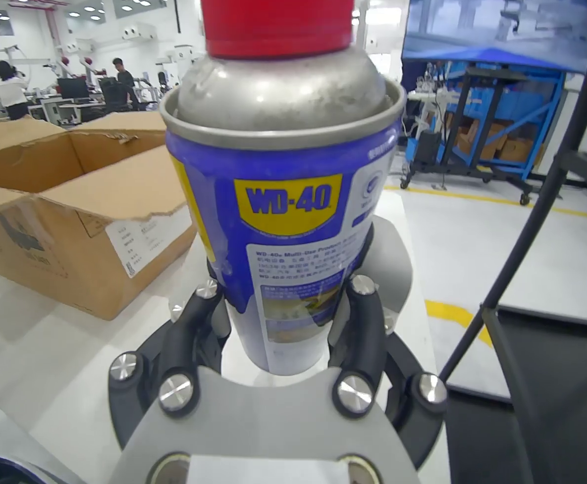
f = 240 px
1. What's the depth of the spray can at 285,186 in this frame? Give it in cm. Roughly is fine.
5 cm
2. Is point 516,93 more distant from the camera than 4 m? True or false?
false
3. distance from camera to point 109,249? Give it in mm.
237 mm
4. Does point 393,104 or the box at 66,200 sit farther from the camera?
the box at 66,200
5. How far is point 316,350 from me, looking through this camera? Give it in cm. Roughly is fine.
12 cm
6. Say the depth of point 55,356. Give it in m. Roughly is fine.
0.22 m
